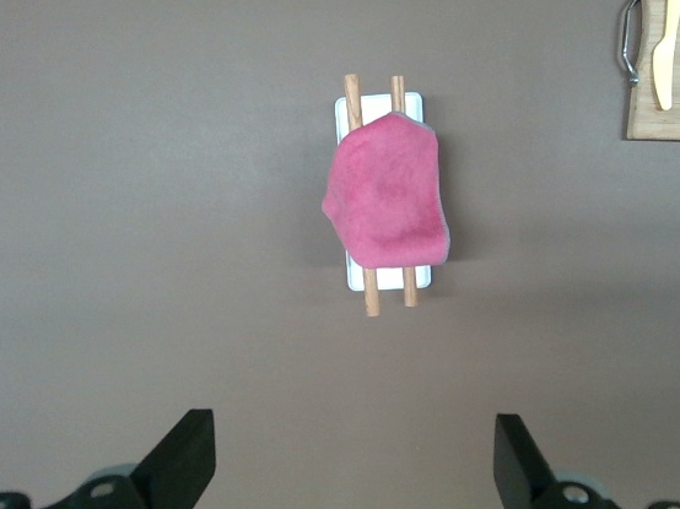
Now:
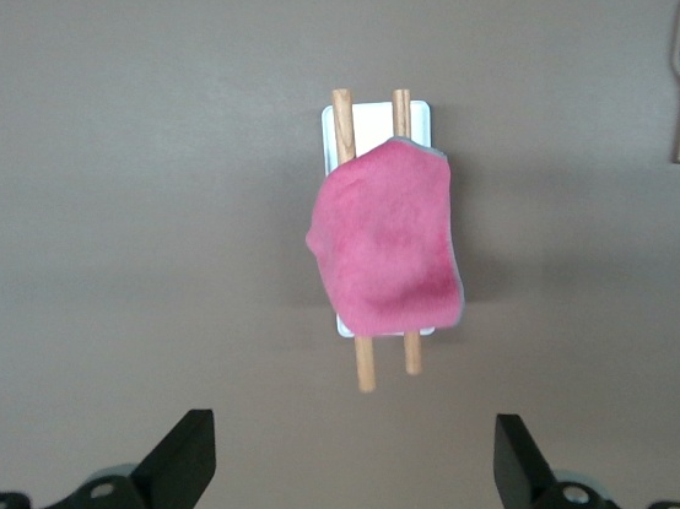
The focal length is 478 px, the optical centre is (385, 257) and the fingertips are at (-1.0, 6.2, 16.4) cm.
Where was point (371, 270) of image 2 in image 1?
[375, 214]
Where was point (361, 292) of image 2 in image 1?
[367, 231]
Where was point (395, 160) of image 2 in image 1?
[393, 128]
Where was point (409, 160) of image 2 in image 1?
[404, 129]
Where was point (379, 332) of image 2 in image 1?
[382, 265]
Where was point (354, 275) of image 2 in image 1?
[361, 217]
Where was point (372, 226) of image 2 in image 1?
[375, 179]
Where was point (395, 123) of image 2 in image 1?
[393, 104]
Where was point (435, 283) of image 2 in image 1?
[426, 228]
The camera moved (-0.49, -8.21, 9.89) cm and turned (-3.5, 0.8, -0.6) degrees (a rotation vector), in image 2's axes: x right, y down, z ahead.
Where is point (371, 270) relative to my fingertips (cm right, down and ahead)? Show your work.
In image 1: (375, 214)
Lens distortion: small
Without the rotation = (375, 214) rotated by (3.5, -0.8, 0.6) degrees = (369, 184)
Parallax in y = 184 - 270 = -86 px
Pixels from centre = 184 - 257 = -73 px
Depth = (focal length × move down - pixels from centre × move ahead) / parallax = (478 × (-8.21) - (-73) × 9.89) / (-86) = (-3924.38 - (-721.97)) / (-86) = -3202.41 / (-86) = 37.2 cm
Right of the camera = (x - centre x) × depth / focal length = (371 - 385) × 37.2 / 478 = -1.1 cm
Down from the camera = (y - centre y) × depth / focal length = (270 - 257) × 37.2 / 478 = 1.0 cm
From the fingertips = (right, down, depth) - fingertips = (-1.1, 1.0, 37.2) - (-1.0, 6.2, 16.4) = (-0.1, -5.2, 20.8) cm
Would closing now pinch that exact spot? no
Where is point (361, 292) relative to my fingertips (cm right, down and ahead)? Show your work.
In image 1: (367, 231)
Lens distortion: small
Without the rotation = (367, 231) rotated by (3.5, -0.8, 0.6) degrees = (361, 201)
Parallax in y = 201 - 292 = -91 px
Pixels from centre = 201 - 257 = -56 px
Depth = (focal length × move down - pixels from centre × move ahead) / parallax = (478 × (-8.21) - (-56) × 9.89) / (-91) = (-3924.38 - (-553.84)) / (-91) = -3370.54 / (-91) = 37.0 cm
Right of the camera = (x - centre x) × depth / focal length = (361 - 385) × 37.0 / 478 = -1.9 cm
Down from the camera = (y - centre y) × depth / focal length = (292 - 257) × 37.0 / 478 = 2.7 cm
From the fingertips = (right, down, depth) - fingertips = (-1.9, 2.7, 37.0) - (-1.0, 6.2, 16.4) = (-0.9, -3.5, 20.6) cm
Would closing now pinch that exact spot? no
